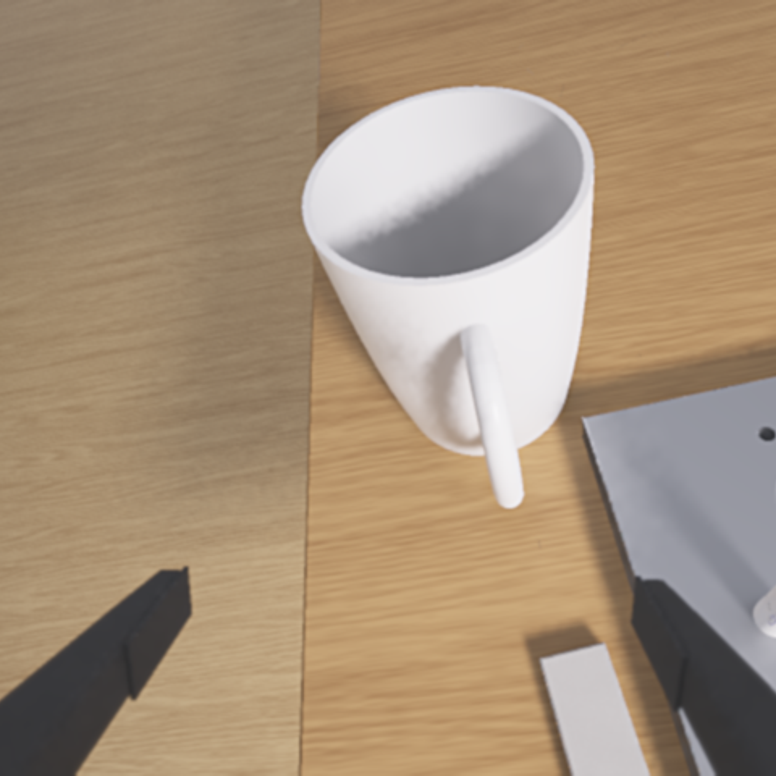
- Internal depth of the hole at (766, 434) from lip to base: 0.9cm
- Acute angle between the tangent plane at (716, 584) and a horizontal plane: 0 deg
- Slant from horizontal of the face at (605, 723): 0 deg
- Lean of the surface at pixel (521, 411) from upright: 5 deg
